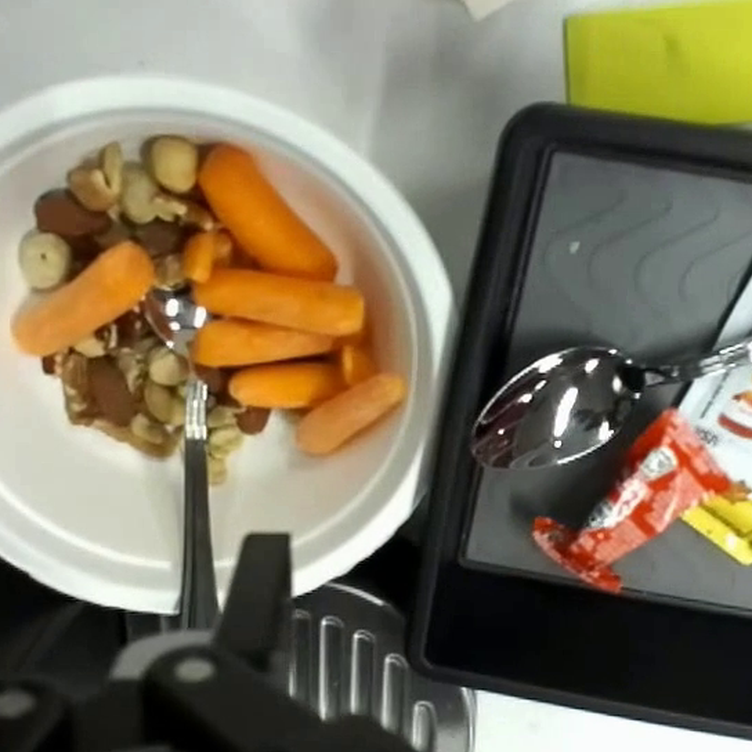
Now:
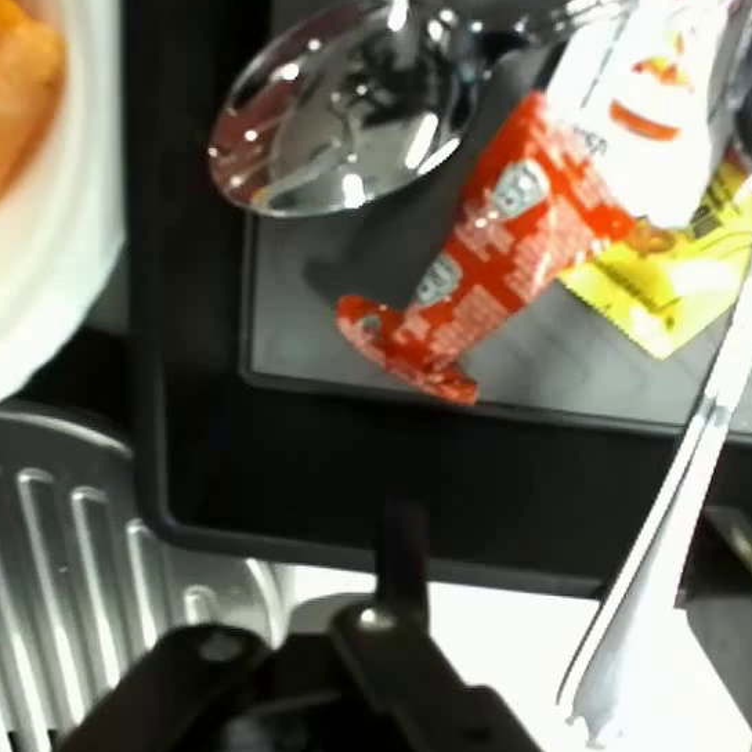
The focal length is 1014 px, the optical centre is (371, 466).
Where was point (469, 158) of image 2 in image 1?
[624, 443]
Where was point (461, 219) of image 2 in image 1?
[619, 478]
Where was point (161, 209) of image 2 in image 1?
[452, 474]
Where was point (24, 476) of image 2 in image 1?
[324, 621]
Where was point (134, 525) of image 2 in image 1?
[390, 658]
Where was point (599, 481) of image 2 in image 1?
[698, 645]
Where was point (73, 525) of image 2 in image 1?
[350, 654]
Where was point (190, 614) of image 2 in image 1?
[415, 719]
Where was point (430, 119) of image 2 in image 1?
[605, 421]
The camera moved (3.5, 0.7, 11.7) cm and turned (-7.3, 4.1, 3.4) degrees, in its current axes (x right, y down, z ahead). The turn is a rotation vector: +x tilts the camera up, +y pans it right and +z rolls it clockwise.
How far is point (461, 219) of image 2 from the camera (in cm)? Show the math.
Match in image 1: (619, 478)
Lens distortion: small
With the camera's turn undone = (619, 478) rotated by (7.3, -4.1, -3.4) degrees = (541, 337)
Shift in y = 337 − 219 = 118 px
Pixels from centre = 337 − 466 = -129 px
Depth = (focal length × move down − pixels from centre × move ahead) / shift = (1014 × 0.7 − (-129) × 11.7) / 118 = (709.8 − (-1509.3)) / 118 = 2219.1 / 118 = 18.8 cm
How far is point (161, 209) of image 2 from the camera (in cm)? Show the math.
Match in image 1: (452, 474)
Lens distortion: small
With the camera's turn undone = (452, 474) rotated by (7.3, -4.1, -3.4) degrees = (376, 342)
Shift in x = 376 − 161 = 215 px
Pixels from centre = 376 − 371 = 5 px
Depth = (focal length × move right − pixels from centre × move ahead) / shift = (1014 × 3.5 − 5 × 11.7) / 215 = (3549 − 58.5) / 215 = 3490.5 / 215 = 16.2 cm
